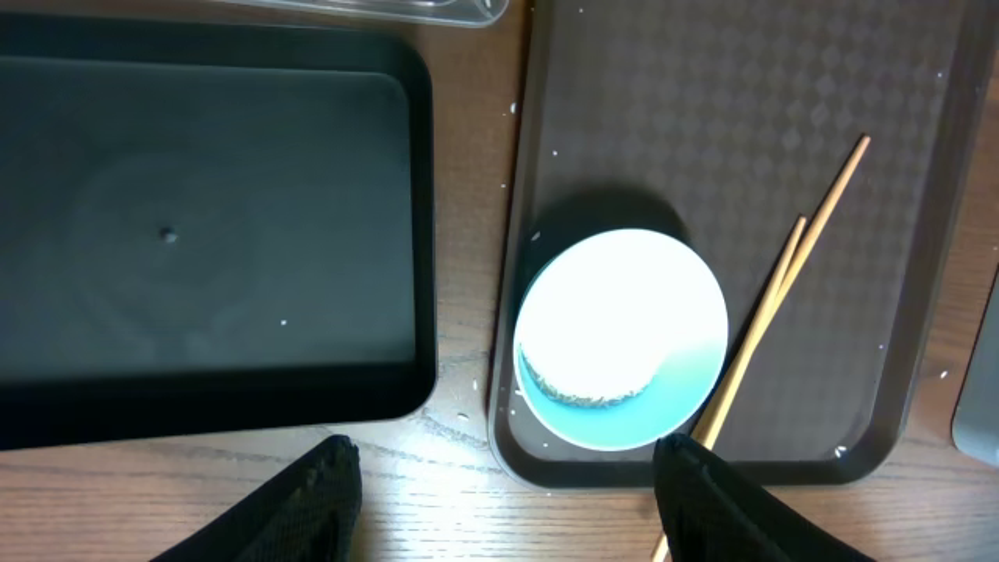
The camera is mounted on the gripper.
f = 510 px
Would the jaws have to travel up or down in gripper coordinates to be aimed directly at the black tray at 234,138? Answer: Up.
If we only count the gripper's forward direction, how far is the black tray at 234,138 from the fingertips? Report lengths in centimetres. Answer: Roughly 19.2 cm.
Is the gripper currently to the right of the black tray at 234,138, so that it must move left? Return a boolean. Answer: True
